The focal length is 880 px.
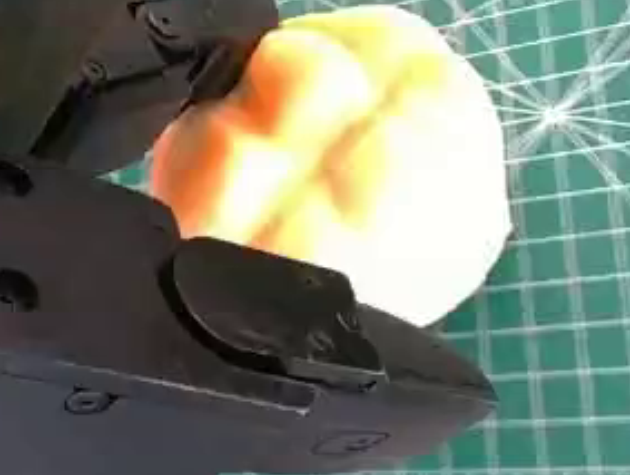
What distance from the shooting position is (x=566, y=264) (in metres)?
0.19

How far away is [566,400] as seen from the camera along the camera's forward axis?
7.20 inches

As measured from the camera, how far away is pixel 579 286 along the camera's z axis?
7.44 inches

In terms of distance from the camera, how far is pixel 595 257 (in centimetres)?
19.0

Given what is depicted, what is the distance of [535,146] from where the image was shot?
0.662 ft

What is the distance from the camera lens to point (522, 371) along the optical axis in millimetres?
187

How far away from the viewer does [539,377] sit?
0.19 meters
